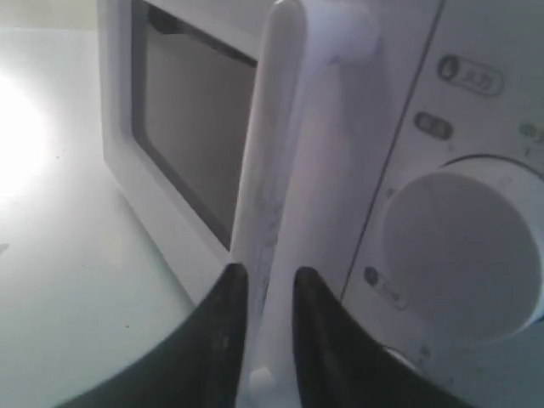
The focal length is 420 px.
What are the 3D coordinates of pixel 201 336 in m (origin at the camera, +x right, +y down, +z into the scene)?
(-0.013, 0.028, 0.079)

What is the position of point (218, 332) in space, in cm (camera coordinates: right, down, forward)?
(-1.0, 2.8, 8.0)

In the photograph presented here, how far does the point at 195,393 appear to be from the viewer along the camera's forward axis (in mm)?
60

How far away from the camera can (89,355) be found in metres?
0.267

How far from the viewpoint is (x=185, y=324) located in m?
0.082

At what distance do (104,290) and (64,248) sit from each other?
0.061 m

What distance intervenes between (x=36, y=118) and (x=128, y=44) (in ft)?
0.894

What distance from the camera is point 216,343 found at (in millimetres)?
76

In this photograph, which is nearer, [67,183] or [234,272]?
[234,272]

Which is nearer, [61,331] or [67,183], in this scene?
[61,331]

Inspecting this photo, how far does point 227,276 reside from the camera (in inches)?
4.16

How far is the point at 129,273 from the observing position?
1.092 ft

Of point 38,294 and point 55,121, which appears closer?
point 38,294

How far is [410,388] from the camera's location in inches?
2.55

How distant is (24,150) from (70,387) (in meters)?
0.316

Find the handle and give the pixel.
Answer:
(273,170)

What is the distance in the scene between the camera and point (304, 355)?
0.093m

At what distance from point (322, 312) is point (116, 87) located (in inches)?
13.19
